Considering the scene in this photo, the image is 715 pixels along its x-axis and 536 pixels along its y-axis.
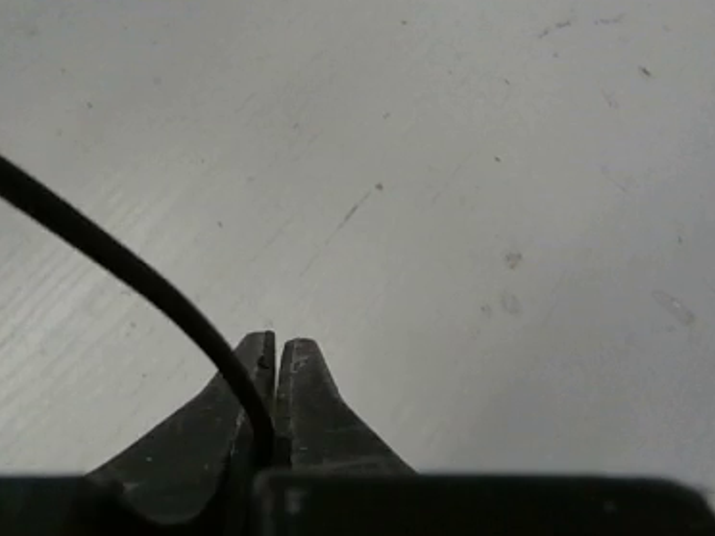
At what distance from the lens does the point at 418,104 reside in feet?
0.86

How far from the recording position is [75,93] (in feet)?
0.80

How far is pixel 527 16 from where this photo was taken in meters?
0.29

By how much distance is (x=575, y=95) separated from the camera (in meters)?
0.28

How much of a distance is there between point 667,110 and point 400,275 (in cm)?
12.3

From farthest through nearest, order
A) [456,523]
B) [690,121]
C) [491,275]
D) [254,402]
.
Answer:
[690,121] → [491,275] → [254,402] → [456,523]

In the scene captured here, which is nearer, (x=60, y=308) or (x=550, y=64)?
(x=60, y=308)

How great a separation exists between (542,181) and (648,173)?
0.126 feet

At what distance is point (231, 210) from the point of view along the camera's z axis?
23.4 centimetres

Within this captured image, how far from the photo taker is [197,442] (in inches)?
3.58

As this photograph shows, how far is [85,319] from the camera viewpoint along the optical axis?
0.21m

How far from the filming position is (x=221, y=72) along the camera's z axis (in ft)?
0.84

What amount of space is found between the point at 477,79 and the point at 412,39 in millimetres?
28

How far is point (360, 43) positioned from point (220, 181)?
0.08m

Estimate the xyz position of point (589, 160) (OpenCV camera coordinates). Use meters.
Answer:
(0.078, -0.037, 0.262)

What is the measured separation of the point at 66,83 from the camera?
0.808 feet

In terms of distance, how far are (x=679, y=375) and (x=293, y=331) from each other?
0.380 ft

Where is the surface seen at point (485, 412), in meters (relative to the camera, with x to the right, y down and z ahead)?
(0.036, 0.041, 0.216)

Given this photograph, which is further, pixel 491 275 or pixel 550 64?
pixel 550 64

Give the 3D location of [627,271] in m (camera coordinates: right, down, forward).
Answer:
(0.085, 0.001, 0.244)

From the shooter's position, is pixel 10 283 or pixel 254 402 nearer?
pixel 254 402

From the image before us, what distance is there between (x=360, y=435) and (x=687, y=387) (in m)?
0.17

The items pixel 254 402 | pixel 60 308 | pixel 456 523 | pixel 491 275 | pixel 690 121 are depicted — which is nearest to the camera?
pixel 456 523
